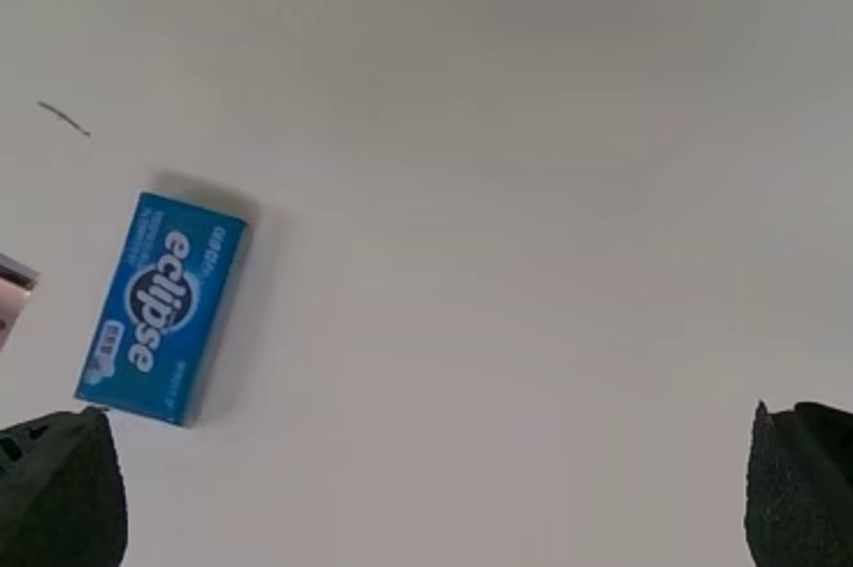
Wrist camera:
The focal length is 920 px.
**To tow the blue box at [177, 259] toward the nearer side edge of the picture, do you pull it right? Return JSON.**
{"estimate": "no"}

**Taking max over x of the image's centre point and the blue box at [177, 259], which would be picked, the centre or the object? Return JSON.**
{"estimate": "the centre"}

